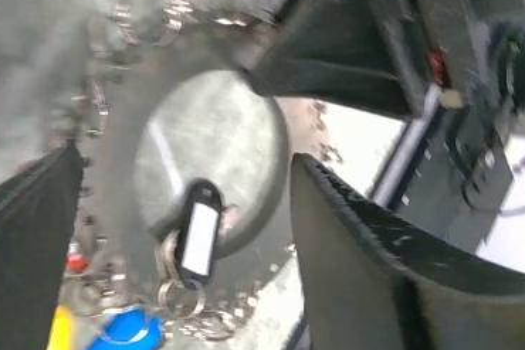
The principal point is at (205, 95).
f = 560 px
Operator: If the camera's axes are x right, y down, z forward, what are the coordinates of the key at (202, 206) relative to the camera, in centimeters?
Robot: (-0.1, 5.0, 25.3)
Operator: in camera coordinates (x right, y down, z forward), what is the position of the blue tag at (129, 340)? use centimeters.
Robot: (-3.2, 10.3, 23.2)
